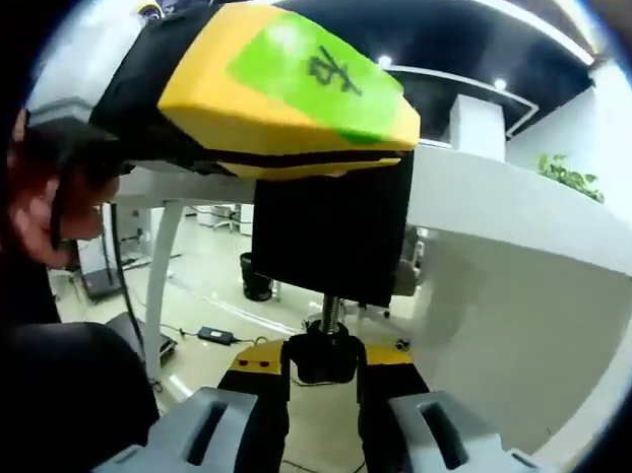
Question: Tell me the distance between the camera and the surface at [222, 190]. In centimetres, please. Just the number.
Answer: 7.8

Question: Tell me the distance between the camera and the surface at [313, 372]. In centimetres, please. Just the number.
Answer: 8.9

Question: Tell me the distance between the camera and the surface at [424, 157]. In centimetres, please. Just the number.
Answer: 5.1

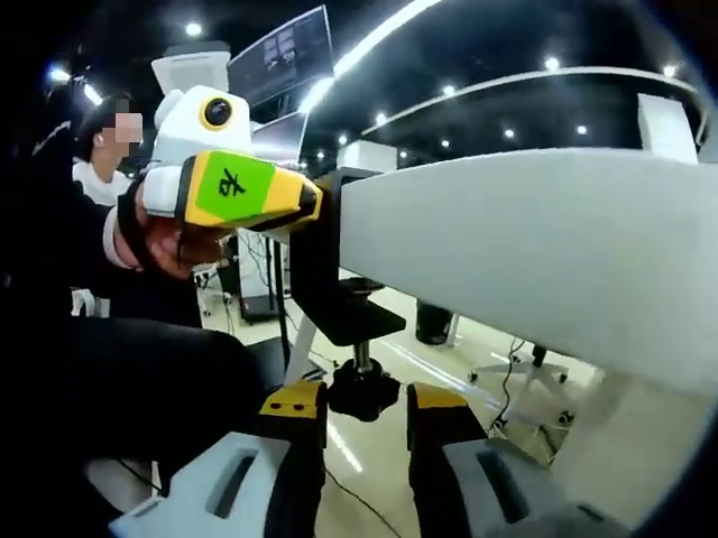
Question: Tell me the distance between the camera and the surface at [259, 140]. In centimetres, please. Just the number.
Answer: 82.4

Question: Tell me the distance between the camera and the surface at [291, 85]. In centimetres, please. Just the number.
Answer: 65.2

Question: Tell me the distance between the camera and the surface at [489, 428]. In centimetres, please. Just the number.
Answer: 67.2

